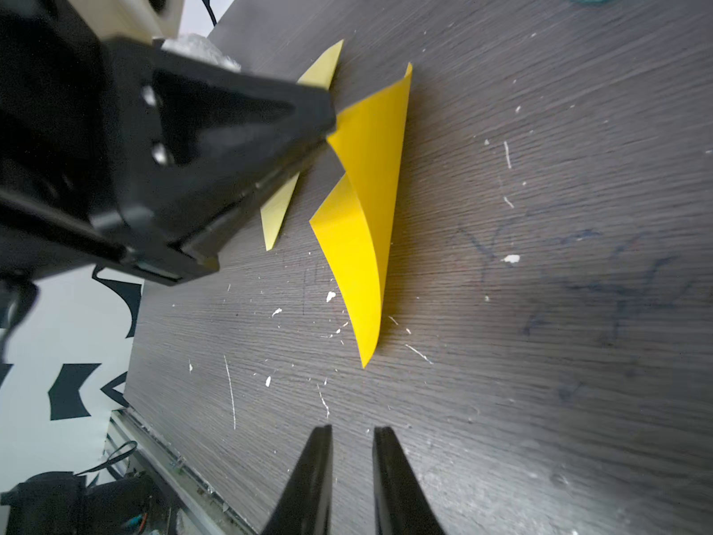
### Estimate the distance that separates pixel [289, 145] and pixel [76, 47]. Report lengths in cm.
about 6.5 cm

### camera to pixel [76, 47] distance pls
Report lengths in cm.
about 9.0 cm

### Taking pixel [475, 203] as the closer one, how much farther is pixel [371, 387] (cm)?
about 3.0 cm

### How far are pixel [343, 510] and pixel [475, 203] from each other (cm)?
about 20.5 cm

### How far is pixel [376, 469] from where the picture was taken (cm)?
about 8.0 cm

